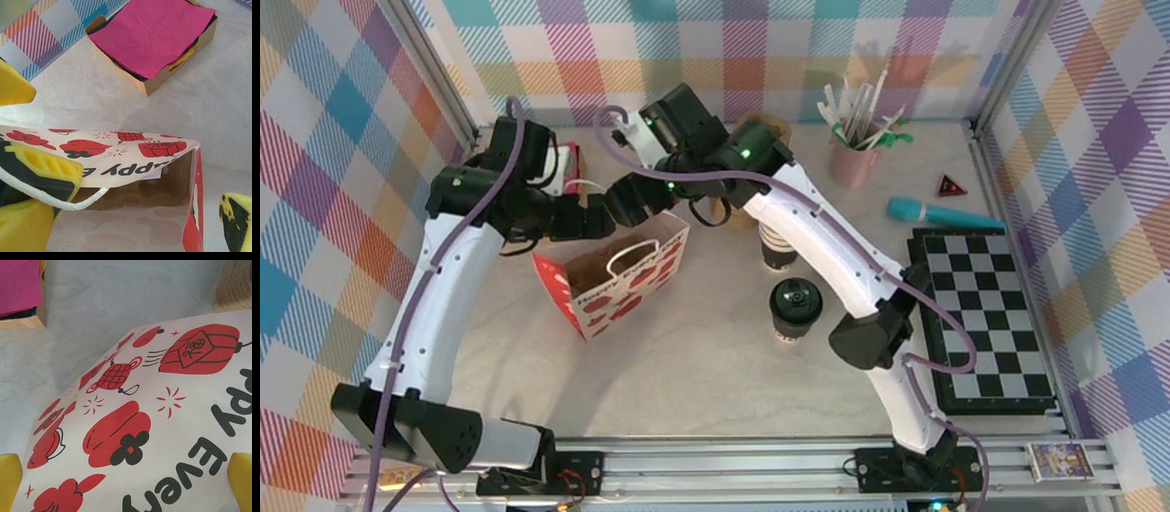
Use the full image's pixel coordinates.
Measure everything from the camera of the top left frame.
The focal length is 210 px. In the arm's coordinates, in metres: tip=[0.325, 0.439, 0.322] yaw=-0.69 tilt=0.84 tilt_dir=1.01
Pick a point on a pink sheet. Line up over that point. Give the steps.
Pink sheet: pixel (153, 34)
Going straight down, the gripper lands at: (159, 207)
Error right in the picture ≈ 0.009 m (measured parallel to the ground, though from here the point appears left of the landing spot)
Error up in the picture ≈ 0.344 m
Picture right, in the arm's axes = (cos(yaw), sin(yaw)) = (cos(-0.69), sin(-0.69)) = (0.771, -0.637)
Picture up, in the arm's axes = (-sin(yaw), cos(yaw)) = (0.637, 0.771)
Move = error right · picture right + error up · picture up = 0.009 · (0.771, -0.637) + 0.344 · (0.637, 0.771) = (0.226, 0.259) m
Target = tip + move = (0.325, 0.439) + (0.226, 0.259) = (0.551, 0.698) m
Distance to move = √(0.226² + 0.259²) = 0.344 m
Lined up already (within 0.02 m)? 0.344 ≥ 0.02, so no
